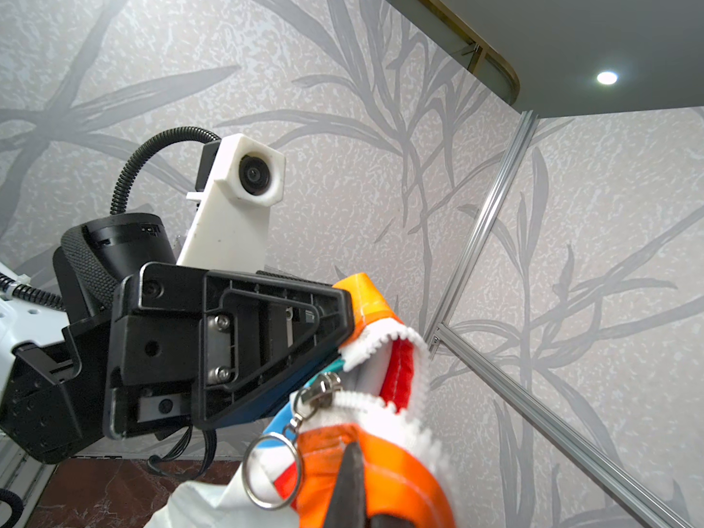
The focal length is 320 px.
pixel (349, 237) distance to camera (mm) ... 737
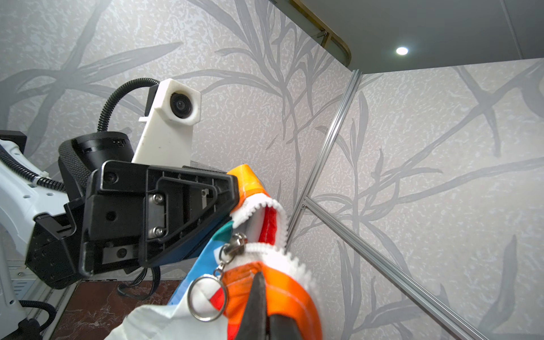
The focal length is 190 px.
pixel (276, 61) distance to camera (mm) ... 663
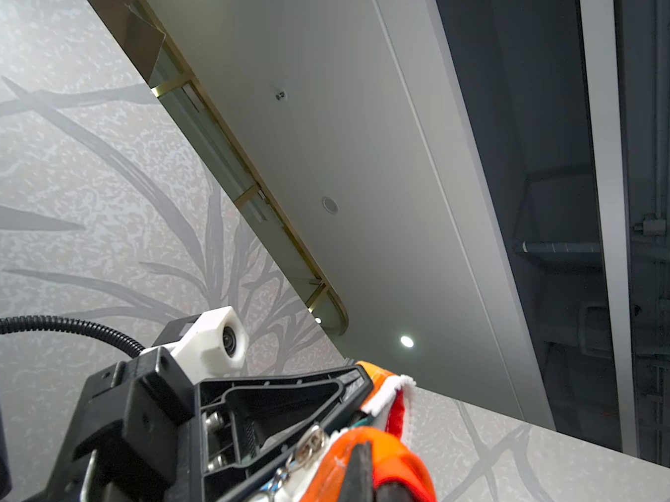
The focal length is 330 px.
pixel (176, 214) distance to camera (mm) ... 663
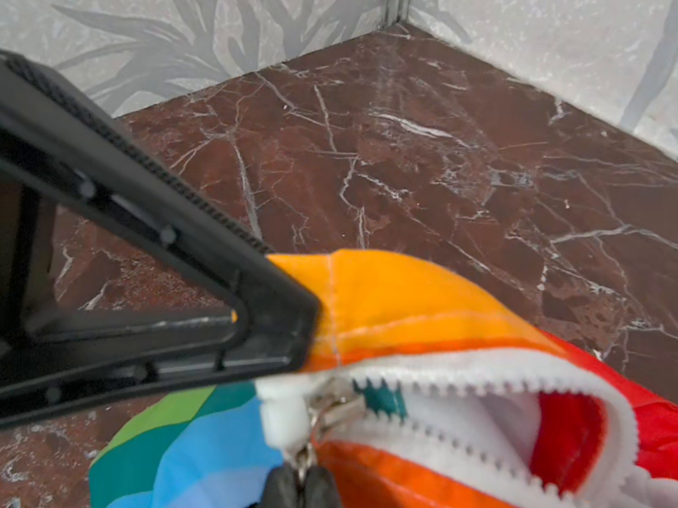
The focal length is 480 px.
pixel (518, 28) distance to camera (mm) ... 662
